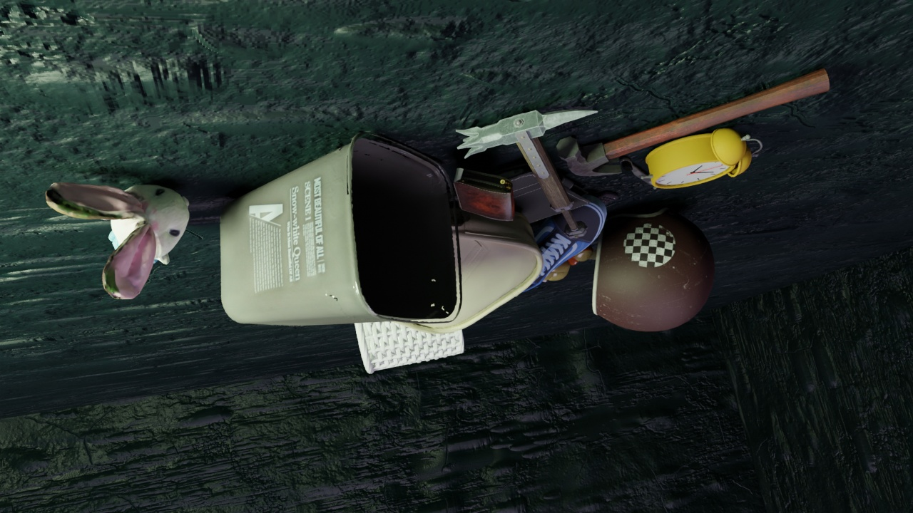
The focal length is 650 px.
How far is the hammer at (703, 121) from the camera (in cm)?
78.3
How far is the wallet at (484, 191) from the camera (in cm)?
80.2
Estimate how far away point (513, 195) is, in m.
0.924
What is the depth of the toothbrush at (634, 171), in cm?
95.7
